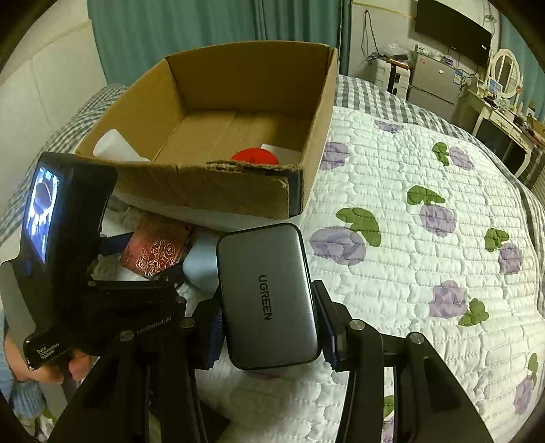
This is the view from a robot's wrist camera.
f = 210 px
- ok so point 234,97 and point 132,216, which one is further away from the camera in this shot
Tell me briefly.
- I think point 234,97.
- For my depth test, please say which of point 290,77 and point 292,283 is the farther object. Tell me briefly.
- My answer is point 290,77.
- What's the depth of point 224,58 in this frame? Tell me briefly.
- Maybe 0.186 m.
